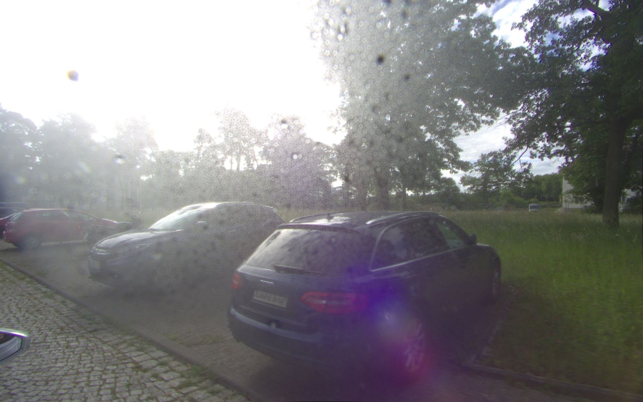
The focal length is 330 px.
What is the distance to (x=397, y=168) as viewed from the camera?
33619 mm

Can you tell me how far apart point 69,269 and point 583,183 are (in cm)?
4720

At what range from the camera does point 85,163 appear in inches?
2249

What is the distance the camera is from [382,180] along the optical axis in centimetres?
2790

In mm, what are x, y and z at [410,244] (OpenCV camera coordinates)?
(852, 342, 3153)

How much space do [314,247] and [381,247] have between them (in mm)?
948

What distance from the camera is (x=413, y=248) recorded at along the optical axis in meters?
3.18

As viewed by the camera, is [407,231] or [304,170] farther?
[304,170]

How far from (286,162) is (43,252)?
209 ft

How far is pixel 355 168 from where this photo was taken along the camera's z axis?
29075mm

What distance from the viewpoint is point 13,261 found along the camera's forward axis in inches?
365

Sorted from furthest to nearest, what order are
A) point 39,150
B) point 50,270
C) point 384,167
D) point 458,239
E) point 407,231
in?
point 39,150, point 384,167, point 50,270, point 458,239, point 407,231

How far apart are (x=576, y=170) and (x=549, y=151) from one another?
6.43 m

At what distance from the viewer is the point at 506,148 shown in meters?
19.0

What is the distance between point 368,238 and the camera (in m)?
2.83

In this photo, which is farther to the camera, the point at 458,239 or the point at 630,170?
the point at 630,170

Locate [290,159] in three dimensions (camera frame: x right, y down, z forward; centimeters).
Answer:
(-655, -955, 6849)

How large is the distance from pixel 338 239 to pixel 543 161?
49.9 metres

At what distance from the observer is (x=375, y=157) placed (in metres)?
25.2

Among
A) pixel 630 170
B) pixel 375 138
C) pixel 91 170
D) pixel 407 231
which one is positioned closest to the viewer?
pixel 407 231

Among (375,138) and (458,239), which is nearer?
(458,239)

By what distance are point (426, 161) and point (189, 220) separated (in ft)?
87.4

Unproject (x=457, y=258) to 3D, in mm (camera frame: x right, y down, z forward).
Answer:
(1533, 555, 3707)
